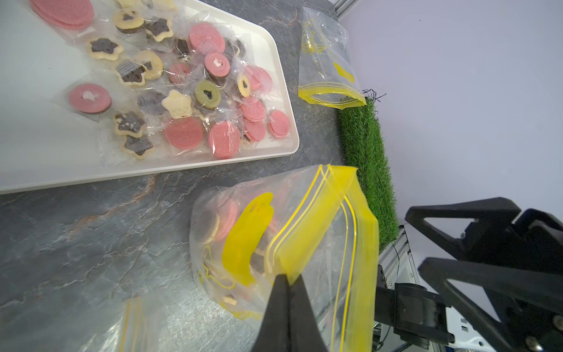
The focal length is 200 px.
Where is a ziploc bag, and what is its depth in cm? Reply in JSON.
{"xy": [329, 87], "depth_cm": 41.6}
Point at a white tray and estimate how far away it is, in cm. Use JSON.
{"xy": [49, 154], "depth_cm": 17.5}
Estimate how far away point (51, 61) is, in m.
0.18
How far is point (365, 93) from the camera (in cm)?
48.5
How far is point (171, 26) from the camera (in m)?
0.23
